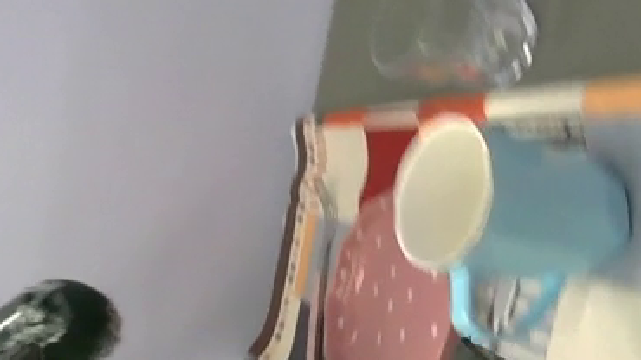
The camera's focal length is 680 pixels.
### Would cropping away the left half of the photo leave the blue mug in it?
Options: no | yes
yes

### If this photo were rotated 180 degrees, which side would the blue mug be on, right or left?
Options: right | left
left

